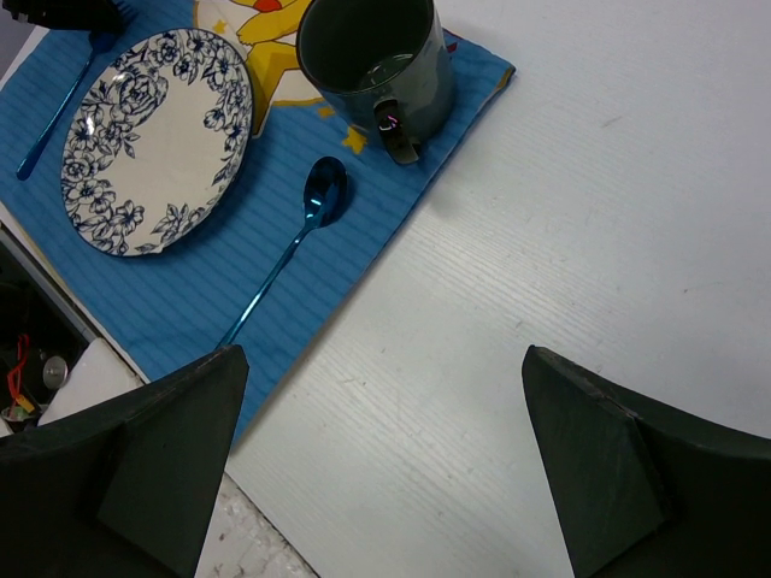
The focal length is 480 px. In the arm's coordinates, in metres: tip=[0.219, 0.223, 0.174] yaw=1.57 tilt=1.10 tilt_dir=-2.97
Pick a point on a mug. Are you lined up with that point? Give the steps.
Mug: at (374, 54)
Spot straight below the gripper: (470, 372)
Offset right in the image ≈ -0.058 m
Offset up in the image ≈ 0.234 m
Image right, in the arm's axes = (cos(yaw), sin(yaw)) = (cos(1.57), sin(1.57)) = (0.001, 1.000)
Image up, in the arm's axes = (-sin(yaw), cos(yaw)) = (-1.000, 0.001)
Move = offset right * image right + offset up * image up = -0.058 * (0.001, 1.000) + 0.234 * (-1.000, 0.001) = (-0.234, -0.058) m
Goal = tip + move = (0.219, 0.223) + (-0.234, -0.058) = (-0.015, 0.165) m
Length of the move = sqrt((-0.234)^2 + (-0.058)^2) = 0.241 m
Lined up (within 0.02 m)? 0.241 >= 0.02, so no
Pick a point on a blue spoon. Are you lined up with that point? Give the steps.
Blue spoon: at (325, 199)
Spot straight below the gripper: (470, 372)
Offset right in the image ≈ -0.095 m
Offset up in the image ≈ 0.123 m
Image right, in the arm's axes = (cos(yaw), sin(yaw)) = (cos(1.57), sin(1.57)) = (0.001, 1.000)
Image up, in the arm's axes = (-sin(yaw), cos(yaw)) = (-1.000, 0.001)
Move = offset right * image right + offset up * image up = -0.095 * (0.001, 1.000) + 0.123 * (-1.000, 0.001) = (-0.123, -0.095) m
Goal = tip + move = (0.219, 0.223) + (-0.123, -0.095) = (0.096, 0.128) m
Length of the move = sqrt((-0.123)^2 + (-0.095)^2) = 0.155 m
Lined up (within 0.02 m)? 0.155 >= 0.02, so no
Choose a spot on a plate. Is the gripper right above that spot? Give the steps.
Plate: at (157, 143)
Spot straight below the gripper: (470, 372)
Offset right in the image ≈ -0.273 m
Offset up in the image ≈ 0.207 m
Image right, in the arm's axes = (cos(yaw), sin(yaw)) = (cos(1.57), sin(1.57)) = (0.001, 1.000)
Image up, in the arm's axes = (-sin(yaw), cos(yaw)) = (-1.000, 0.001)
Move = offset right * image right + offset up * image up = -0.273 * (0.001, 1.000) + 0.207 * (-1.000, 0.001) = (-0.207, -0.273) m
Goal = tip + move = (0.219, 0.223) + (-0.207, -0.273) = (0.012, -0.050) m
Length of the move = sqrt((-0.207)^2 + (-0.273)^2) = 0.343 m
Lined up (within 0.02 m)? 0.343 >= 0.02, so no
